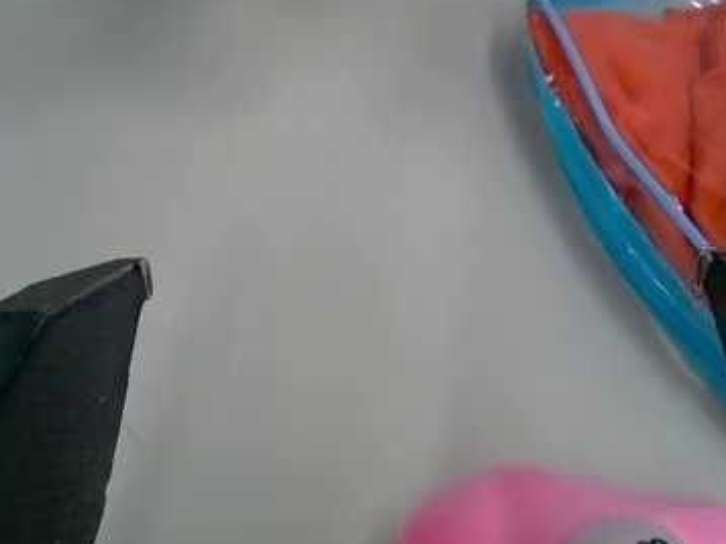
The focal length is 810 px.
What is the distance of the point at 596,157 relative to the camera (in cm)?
24.7

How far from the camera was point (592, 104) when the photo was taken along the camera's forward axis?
254 millimetres

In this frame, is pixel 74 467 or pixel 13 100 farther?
pixel 13 100

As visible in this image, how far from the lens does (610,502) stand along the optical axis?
165mm

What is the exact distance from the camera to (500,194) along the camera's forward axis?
10.92 inches

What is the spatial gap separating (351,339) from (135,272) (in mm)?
145

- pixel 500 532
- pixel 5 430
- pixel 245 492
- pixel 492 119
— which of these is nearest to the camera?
pixel 5 430

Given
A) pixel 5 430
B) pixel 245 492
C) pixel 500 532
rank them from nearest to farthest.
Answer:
pixel 5 430 < pixel 500 532 < pixel 245 492

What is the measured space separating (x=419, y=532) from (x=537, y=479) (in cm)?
2.6

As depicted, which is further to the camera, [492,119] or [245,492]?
[492,119]

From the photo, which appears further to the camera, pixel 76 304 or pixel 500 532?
pixel 500 532

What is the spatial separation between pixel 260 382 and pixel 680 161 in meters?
0.144

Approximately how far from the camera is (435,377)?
23.5 centimetres

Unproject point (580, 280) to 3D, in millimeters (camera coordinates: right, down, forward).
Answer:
(69, 2, 253)

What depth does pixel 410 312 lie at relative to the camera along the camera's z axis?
0.817 ft

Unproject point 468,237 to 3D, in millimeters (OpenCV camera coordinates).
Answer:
(35, -12, 267)

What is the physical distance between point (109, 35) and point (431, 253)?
0.183 metres

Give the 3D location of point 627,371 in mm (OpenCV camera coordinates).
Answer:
(76, 29, 232)

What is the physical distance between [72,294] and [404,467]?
0.488 ft

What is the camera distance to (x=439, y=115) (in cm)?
30.4

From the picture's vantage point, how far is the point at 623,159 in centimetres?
24.3

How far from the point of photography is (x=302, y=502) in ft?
0.696

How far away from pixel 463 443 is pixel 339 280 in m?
0.067
